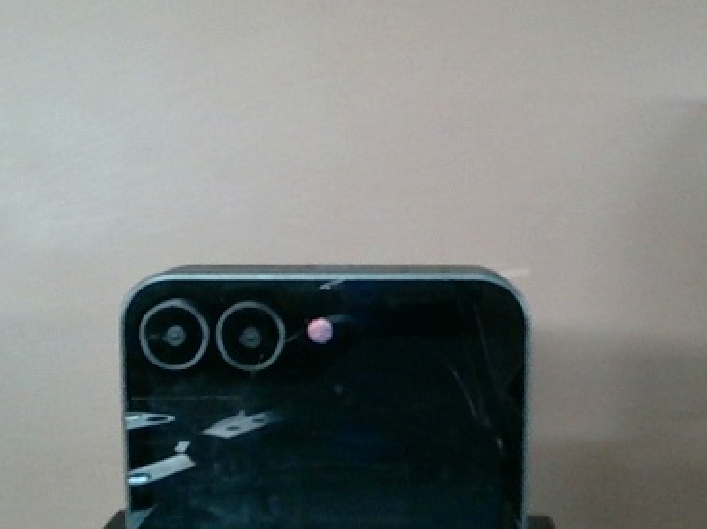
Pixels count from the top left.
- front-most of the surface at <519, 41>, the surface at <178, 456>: surface at <178, 456>
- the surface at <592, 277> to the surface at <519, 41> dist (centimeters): 11
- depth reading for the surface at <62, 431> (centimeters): 31
